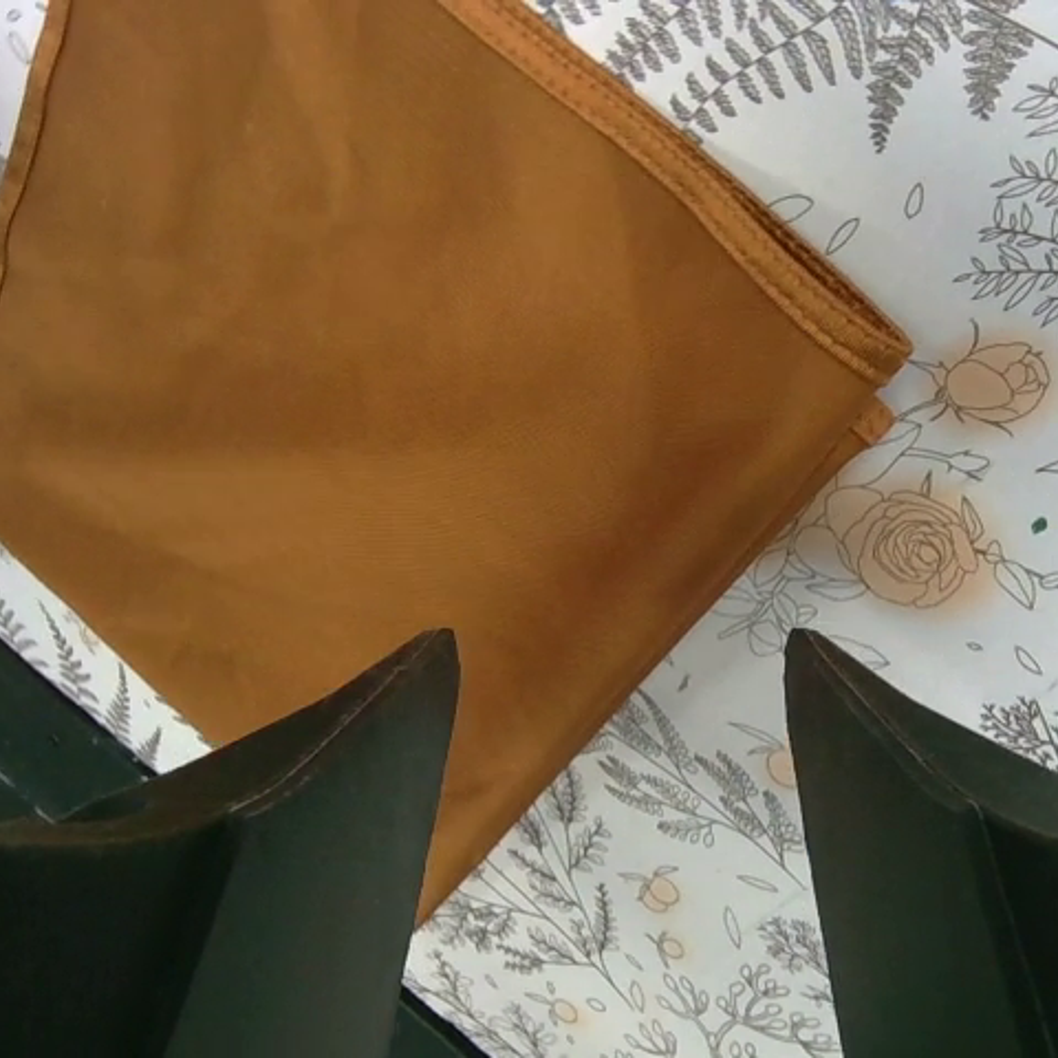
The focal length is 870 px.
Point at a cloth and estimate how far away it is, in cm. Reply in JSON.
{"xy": [373, 336], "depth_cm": 22.6}
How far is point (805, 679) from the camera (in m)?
0.132
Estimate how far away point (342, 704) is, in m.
0.107
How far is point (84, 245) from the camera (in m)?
0.258
